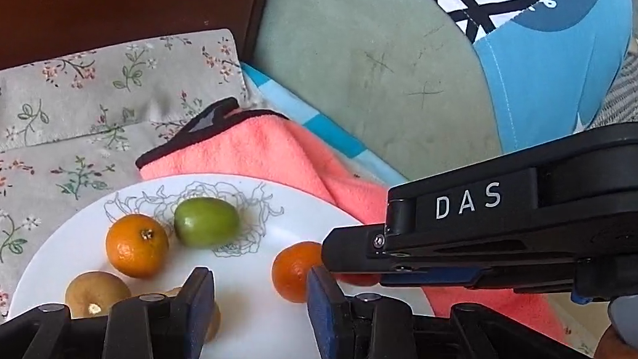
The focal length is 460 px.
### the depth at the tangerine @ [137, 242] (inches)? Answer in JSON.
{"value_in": 8.1}

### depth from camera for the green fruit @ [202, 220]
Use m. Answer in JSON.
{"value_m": 0.228}

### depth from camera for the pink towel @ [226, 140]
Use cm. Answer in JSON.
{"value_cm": 28.6}

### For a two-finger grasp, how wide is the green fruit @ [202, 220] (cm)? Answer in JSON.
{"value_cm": 3.3}

